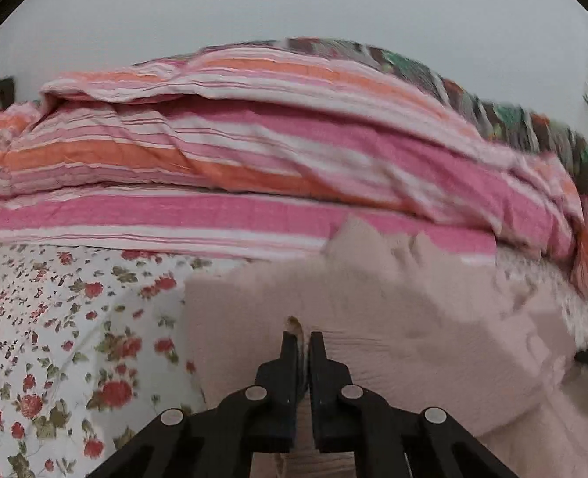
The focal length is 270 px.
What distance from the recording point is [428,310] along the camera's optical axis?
220mm

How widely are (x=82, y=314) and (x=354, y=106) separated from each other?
1.122 ft

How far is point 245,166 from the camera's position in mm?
304

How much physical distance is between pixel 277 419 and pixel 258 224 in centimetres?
24.4

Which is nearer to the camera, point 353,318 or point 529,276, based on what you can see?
point 353,318

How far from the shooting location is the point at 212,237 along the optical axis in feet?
0.898

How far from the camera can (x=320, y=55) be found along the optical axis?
343 millimetres

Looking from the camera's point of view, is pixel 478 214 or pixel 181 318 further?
pixel 478 214

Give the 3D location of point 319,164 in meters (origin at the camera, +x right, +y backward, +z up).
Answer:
(0.029, -0.310, 0.088)

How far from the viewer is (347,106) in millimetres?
283

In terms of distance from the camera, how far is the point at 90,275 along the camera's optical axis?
0.201m

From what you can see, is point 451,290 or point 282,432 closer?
point 282,432

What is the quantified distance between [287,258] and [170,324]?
13.0 centimetres

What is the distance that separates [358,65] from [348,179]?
0.188 metres

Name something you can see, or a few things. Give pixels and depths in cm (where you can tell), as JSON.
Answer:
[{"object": "pale pink ribbed garment", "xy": [392, 317], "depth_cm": 20.7}, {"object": "floral bedsheet", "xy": [41, 339]}]

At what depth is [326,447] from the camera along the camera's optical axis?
6.0 cm

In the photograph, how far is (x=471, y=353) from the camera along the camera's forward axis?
169mm

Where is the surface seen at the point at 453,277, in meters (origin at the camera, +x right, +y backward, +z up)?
(0.184, -0.271, -0.040)
